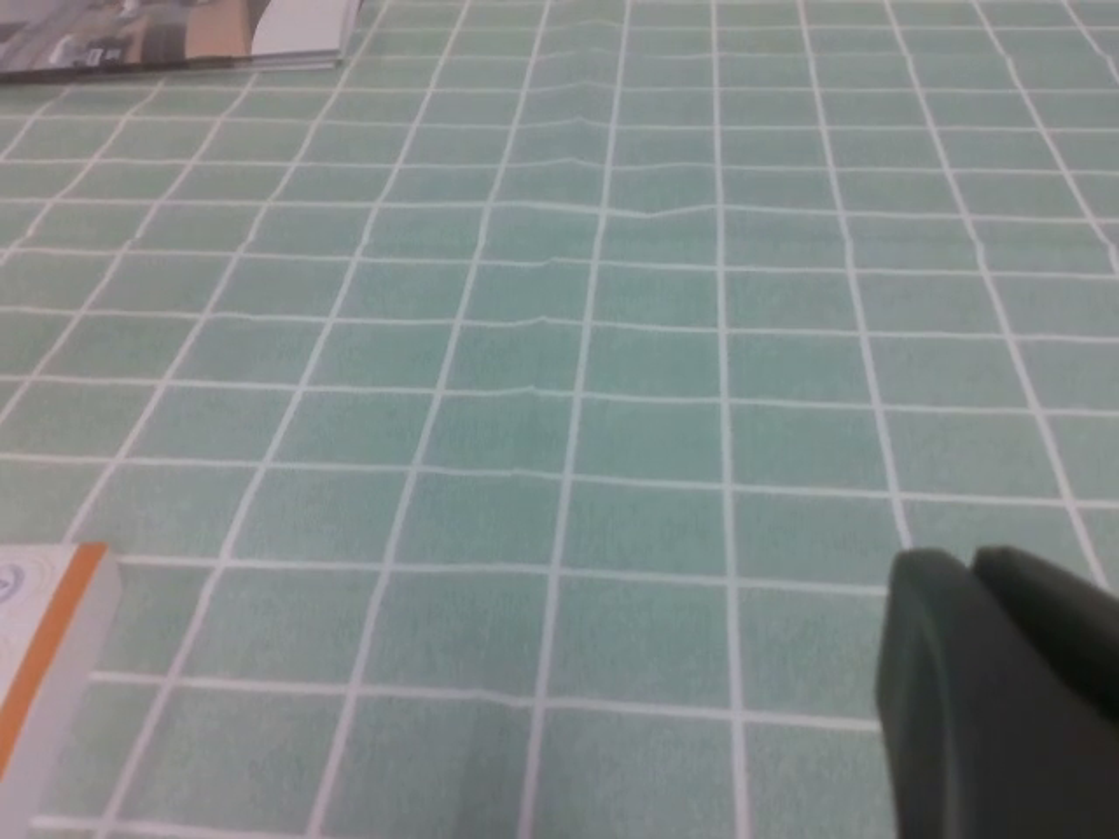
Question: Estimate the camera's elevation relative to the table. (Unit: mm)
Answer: 224 mm

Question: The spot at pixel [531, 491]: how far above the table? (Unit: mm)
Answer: 0 mm

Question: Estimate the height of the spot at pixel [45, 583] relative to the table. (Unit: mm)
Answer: 16 mm

